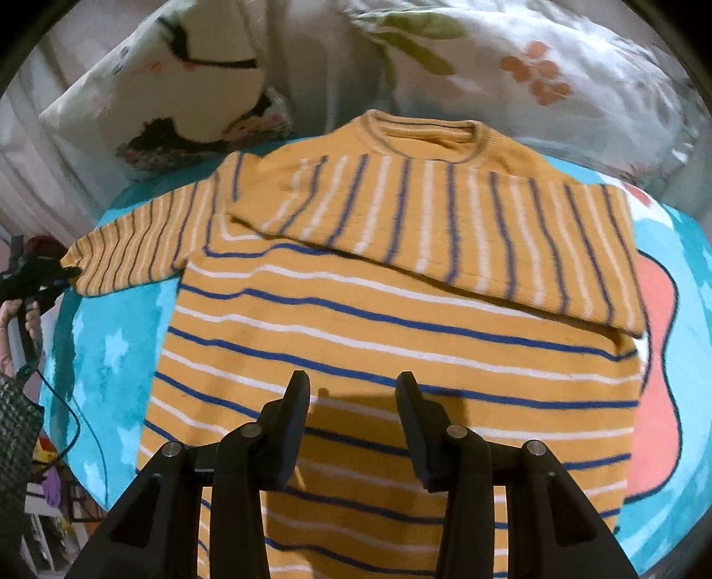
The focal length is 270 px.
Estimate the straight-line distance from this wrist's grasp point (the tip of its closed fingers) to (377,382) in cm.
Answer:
3.6

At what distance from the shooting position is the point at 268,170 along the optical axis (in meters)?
0.265

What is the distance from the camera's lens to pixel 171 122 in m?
0.217

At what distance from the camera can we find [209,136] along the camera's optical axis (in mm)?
264

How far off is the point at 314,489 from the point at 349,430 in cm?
4.3

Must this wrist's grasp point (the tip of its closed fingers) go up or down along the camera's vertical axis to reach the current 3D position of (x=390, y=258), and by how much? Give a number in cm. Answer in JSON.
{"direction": "up", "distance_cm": 6.9}

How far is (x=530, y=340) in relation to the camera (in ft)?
0.502

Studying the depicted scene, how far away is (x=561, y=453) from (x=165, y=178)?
0.574 meters

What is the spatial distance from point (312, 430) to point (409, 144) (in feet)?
0.919

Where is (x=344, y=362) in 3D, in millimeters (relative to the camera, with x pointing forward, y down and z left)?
(169, 35, 4)

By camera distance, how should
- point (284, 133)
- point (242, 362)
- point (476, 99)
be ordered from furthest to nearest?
point (284, 133) > point (476, 99) > point (242, 362)

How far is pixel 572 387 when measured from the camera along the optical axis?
0.132m

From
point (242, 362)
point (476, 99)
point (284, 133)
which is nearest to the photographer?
point (242, 362)

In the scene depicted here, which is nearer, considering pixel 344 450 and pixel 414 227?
pixel 344 450

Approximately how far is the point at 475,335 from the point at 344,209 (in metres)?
0.138

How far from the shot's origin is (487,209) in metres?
0.196

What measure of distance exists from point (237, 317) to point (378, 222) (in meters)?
0.129

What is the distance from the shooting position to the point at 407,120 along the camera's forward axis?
25.3 cm

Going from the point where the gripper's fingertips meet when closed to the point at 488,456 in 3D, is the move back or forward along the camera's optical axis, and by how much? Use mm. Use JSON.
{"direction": "back", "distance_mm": 68}

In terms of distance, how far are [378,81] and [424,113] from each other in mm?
70

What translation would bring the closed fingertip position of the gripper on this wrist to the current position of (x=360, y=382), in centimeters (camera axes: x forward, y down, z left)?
(3.3, 1.0, -0.5)

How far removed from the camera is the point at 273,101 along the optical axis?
0.262 m

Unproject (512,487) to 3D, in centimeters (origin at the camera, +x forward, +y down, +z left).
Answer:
(5.8, 5.5, -4.9)

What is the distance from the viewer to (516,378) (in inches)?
5.69

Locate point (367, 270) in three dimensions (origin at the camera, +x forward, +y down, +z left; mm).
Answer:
(189, -25, -11)

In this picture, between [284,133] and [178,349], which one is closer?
[178,349]

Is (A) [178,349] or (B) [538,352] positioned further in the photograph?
(A) [178,349]
